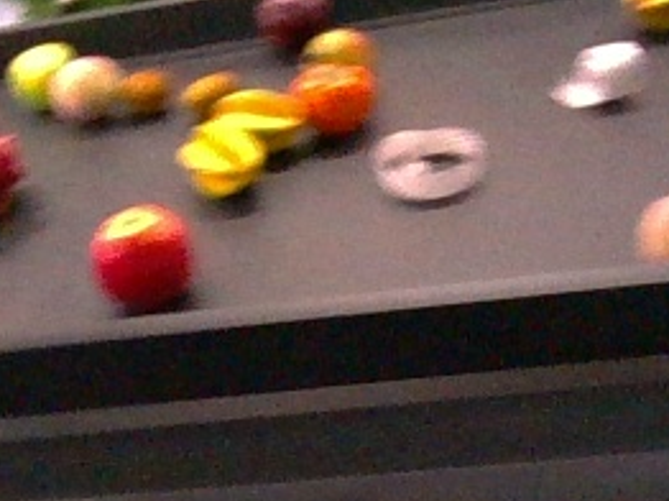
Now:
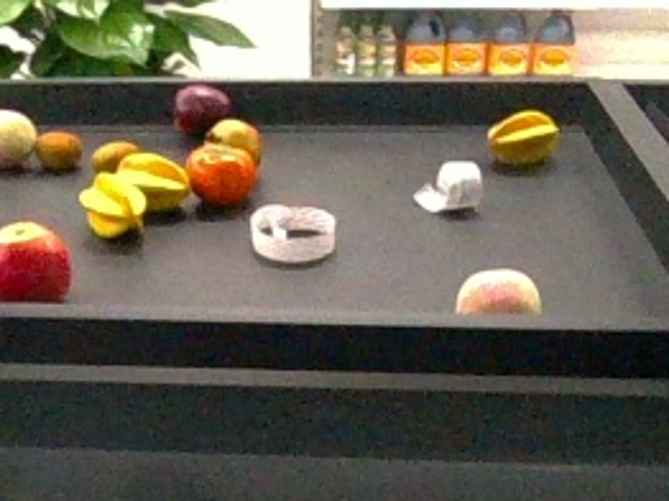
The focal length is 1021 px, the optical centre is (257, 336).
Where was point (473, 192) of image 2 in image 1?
[629, 79]
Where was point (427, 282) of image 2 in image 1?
[602, 208]
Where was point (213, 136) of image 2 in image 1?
[318, 55]
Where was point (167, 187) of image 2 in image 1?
[276, 127]
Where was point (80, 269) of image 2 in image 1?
[199, 247]
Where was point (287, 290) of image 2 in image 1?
[442, 244]
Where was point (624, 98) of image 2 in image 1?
out of view
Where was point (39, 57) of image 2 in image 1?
out of view
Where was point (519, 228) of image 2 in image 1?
out of view
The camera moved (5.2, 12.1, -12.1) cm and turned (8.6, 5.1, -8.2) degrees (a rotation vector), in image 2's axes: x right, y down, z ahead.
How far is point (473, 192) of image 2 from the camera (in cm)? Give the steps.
Same point in image 1: (629, 79)
Lens distortion: small
Without the rotation = (629, 79) rotated by (-8.6, -5.1, 8.2) degrees = (543, 288)
Disparity in y = 288 − 192 = 96 px
Pixels from centre = 288 − 336 = -48 px
Depth = (focal length × move down − pixels from centre × move ahead) ÷ disparity = (1021 × 12.1 − (-48) × (-12.1)) ÷ 96 = (12354.1 − 580.8) ÷ 96 = 11773.3 ÷ 96 = 122.6 cm
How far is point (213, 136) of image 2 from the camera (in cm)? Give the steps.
Same point in image 1: (318, 55)
Lens distortion: small
Without the rotation = (318, 55) rotated by (-8.6, -5.1, 8.2) degrees = (254, 219)
Disparity in y = 219 − 136 = 83 px
Pixels from centre = 219 − 336 = -117 px
Depth = (focal length × move down − pixels from centre × move ahead) ÷ disparity = (1021 × 12.1 − (-117) × (-12.1)) ÷ 83 = (12354.1 − 1415.7) ÷ 83 = 10938.4 ÷ 83 = 131.8 cm
